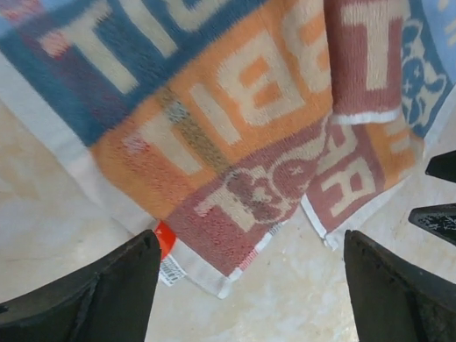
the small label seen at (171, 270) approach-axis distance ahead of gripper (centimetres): 3.0
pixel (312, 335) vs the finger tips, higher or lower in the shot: lower
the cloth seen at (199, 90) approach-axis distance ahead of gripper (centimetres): 8.7
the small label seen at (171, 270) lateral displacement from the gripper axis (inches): left 1.9
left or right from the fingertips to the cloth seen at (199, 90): left
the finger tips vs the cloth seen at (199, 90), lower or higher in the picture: lower
